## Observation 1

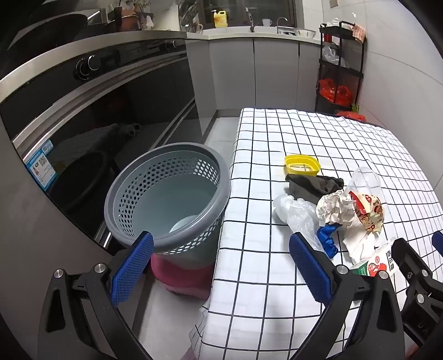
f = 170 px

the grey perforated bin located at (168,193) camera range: 479 mm
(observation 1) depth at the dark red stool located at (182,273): 434 mm
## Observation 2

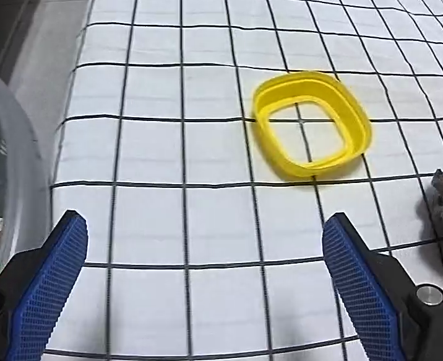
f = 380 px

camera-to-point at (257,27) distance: 292 mm
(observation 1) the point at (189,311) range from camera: 498 mm
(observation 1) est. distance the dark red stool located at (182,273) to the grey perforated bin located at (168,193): 239 mm
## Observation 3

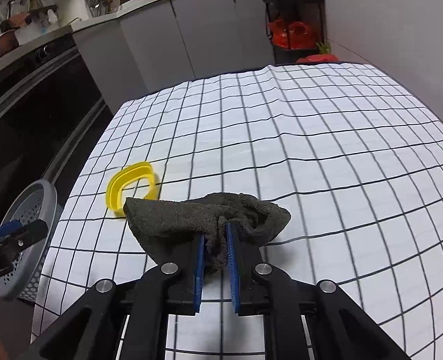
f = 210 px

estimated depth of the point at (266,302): 62 mm
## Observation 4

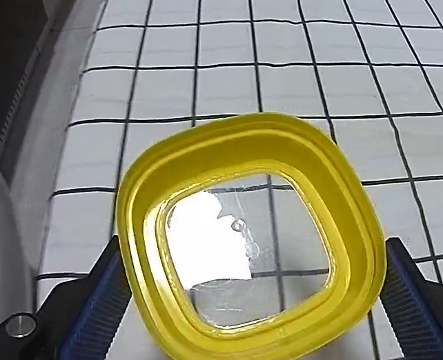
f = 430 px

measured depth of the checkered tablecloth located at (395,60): 270 mm
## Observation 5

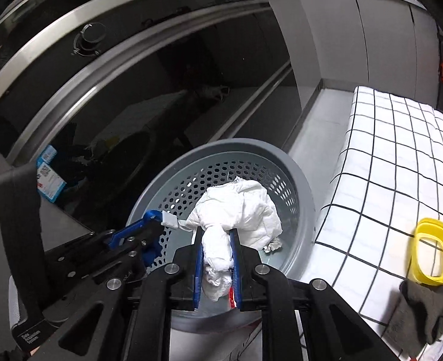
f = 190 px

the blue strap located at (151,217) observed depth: 176 mm
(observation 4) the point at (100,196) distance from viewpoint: 214 mm
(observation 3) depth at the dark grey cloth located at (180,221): 127 mm
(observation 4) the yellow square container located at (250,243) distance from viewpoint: 199 mm
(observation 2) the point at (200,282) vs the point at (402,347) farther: the point at (200,282)
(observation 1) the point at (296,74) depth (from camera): 1055 mm
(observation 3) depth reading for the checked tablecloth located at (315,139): 252 mm
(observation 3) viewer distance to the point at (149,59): 1146 mm
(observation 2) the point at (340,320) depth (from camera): 188 mm
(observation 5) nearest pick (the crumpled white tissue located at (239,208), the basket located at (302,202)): the crumpled white tissue
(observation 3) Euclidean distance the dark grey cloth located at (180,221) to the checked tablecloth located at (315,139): 210 mm
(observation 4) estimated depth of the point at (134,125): 241 mm
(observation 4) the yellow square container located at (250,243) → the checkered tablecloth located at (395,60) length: 171 mm
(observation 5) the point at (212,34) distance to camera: 350 mm
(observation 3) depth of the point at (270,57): 1139 mm
